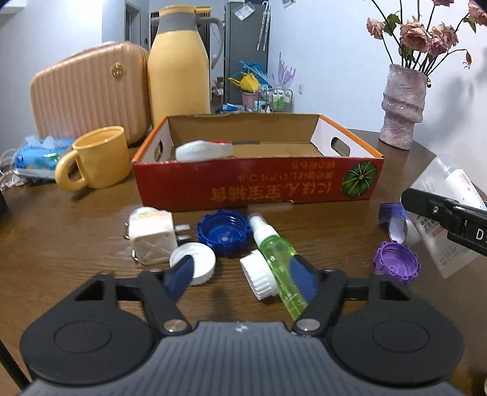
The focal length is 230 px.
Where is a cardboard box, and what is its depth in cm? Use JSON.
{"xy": [298, 158], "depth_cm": 25.1}
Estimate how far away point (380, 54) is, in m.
0.749
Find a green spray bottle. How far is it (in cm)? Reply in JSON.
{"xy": [274, 248], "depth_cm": 19.6}
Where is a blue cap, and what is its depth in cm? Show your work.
Position in the image: (225, 231)
Opposite edges: (197, 233), (250, 233)
Size in the image = 250 - 197 = 53 px
Real size ≈ 5.3 cm
Depth = focal length · real size / size in the image = 230 · 5.3 / 53 = 23.0 cm
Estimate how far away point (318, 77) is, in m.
1.386
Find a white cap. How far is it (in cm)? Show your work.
Position in the image: (256, 268)
Opposite edges: (249, 254), (269, 296)
Size in the image = √((269 - 249)² + (296 - 254)²) = 47 px
Real size ≈ 3.7 cm
Depth = focal length · real size / size in the image = 230 · 3.7 / 47 = 18.1 cm
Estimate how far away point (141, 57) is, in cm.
37.4
